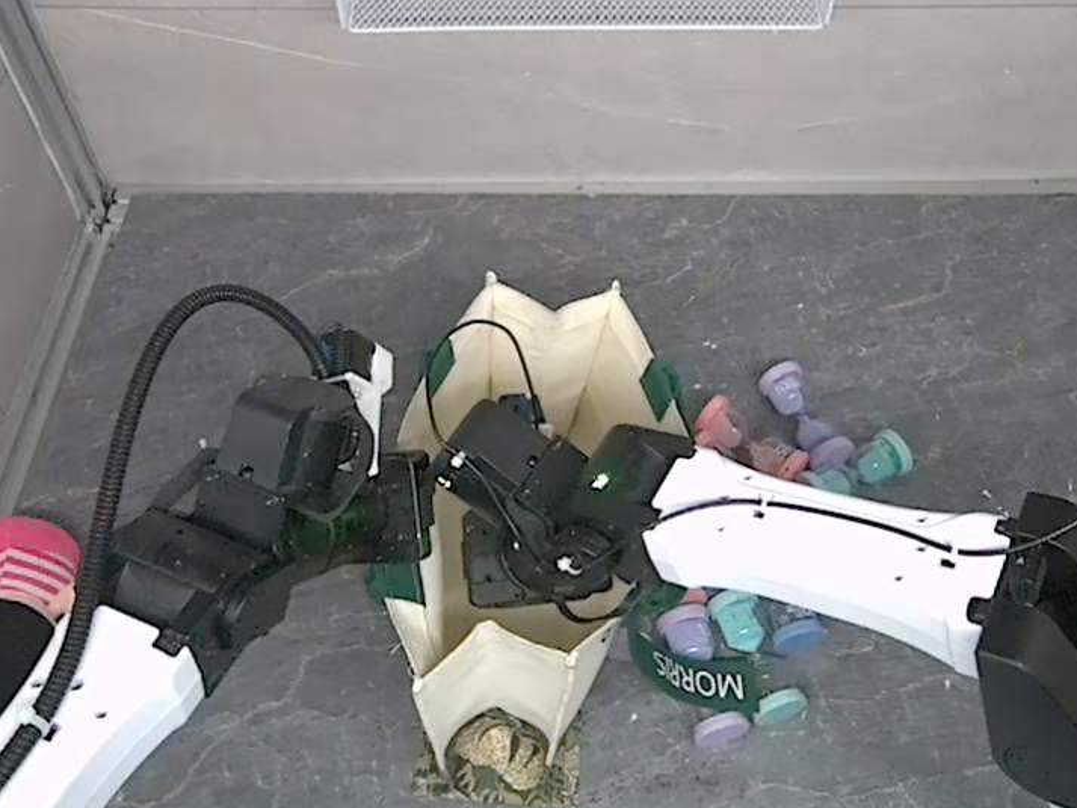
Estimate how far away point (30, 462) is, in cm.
103.9
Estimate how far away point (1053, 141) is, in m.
1.23
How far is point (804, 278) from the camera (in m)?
1.16
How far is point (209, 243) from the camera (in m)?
1.19
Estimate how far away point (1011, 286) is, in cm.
115.7
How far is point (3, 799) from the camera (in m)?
0.45
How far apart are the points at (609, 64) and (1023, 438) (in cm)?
54.8
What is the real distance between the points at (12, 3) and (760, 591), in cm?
90.0
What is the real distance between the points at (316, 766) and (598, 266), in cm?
55.4
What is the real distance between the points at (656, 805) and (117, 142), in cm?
88.4
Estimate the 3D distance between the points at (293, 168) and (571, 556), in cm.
77.0
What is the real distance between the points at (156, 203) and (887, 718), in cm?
90.7
